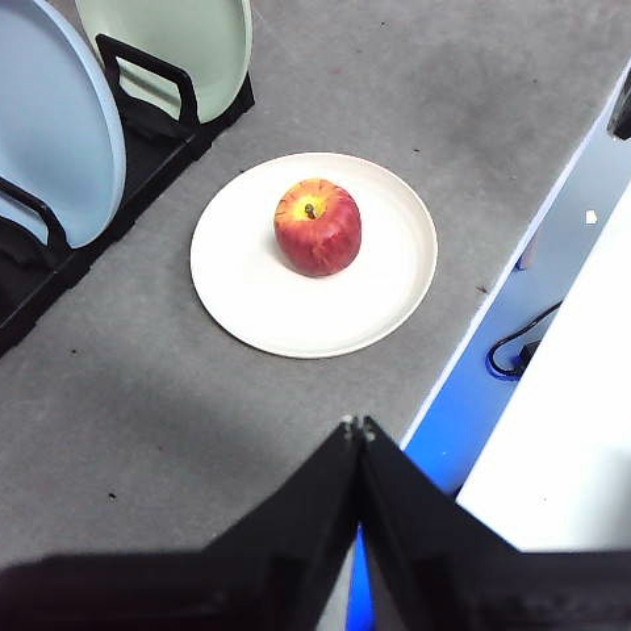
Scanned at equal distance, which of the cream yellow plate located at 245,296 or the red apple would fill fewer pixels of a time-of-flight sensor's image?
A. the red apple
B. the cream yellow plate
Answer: A. the red apple
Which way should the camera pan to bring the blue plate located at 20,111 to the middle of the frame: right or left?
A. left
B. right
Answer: A. left
